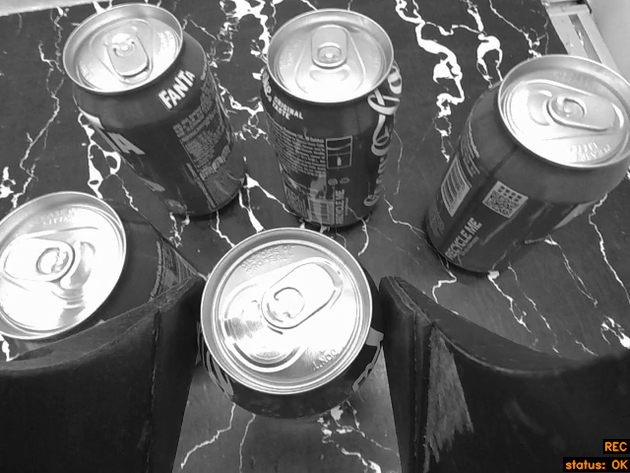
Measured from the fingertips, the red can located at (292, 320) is 0.032 metres away.
